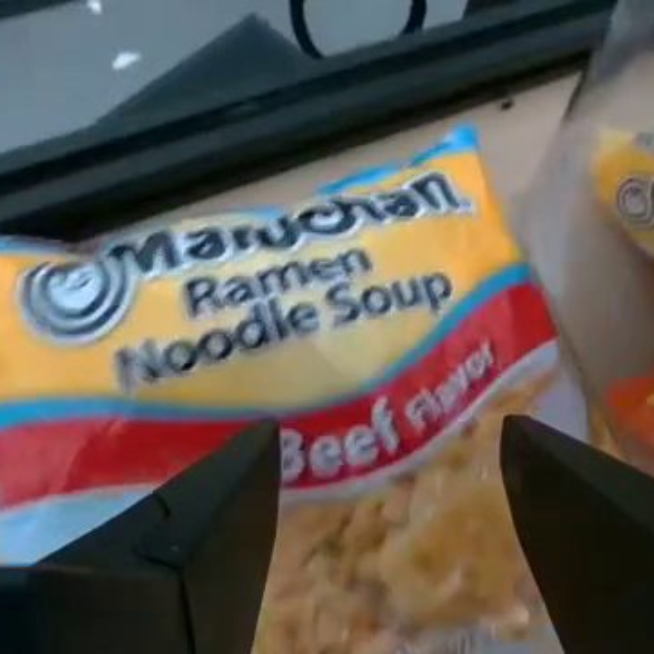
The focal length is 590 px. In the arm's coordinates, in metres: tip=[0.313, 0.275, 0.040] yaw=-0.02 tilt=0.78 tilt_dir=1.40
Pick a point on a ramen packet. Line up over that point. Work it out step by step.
Ramen packet: pixel (273, 364)
Spot straight below the gripper: (377, 446)
Offset right in the picture ≈ -0.021 m
Offset up in the picture ≈ 0.016 m
Picture right, in the arm's axes = (cos(yaw), sin(yaw)) = (cos(-0.02), sin(-0.02)) = (1.000, -0.020)
Picture up, in the arm's axes = (-sin(yaw), cos(yaw)) = (0.020, 1.000)
Move = offset right × picture right + offset up × picture up = -0.021 × (1.000, -0.020) + 0.016 × (0.020, 1.000) = (-0.021, 0.016) m
Target = tip + move = (0.313, 0.275) + (-0.021, 0.016) = (0.292, 0.291) m
Distance to move = √((-0.021)² + 0.016²) = 0.026 m
Lined up already (within 0.02 m)? 0.026 ≥ 0.02, so no
